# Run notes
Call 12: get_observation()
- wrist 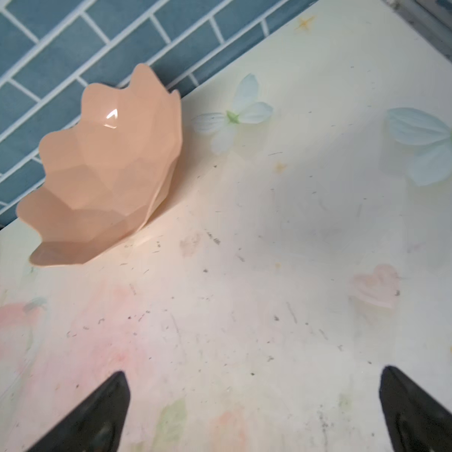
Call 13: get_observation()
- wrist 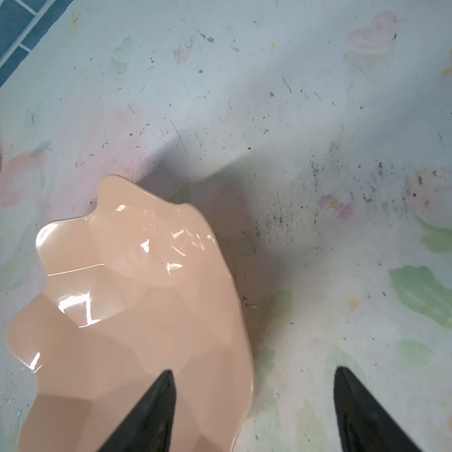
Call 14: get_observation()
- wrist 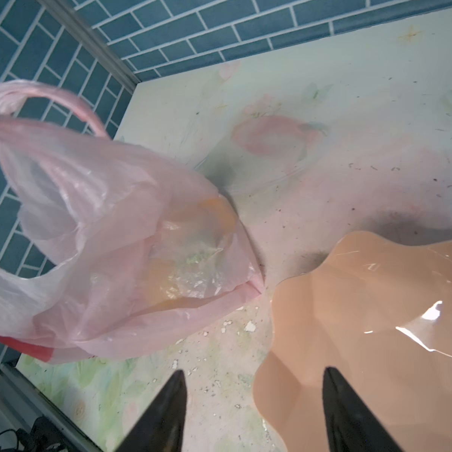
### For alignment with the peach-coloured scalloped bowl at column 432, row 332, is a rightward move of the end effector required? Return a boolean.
True

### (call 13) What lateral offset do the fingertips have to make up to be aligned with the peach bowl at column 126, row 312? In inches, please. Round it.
Left: 5 inches

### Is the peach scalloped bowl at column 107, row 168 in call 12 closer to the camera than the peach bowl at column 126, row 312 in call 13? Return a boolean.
False

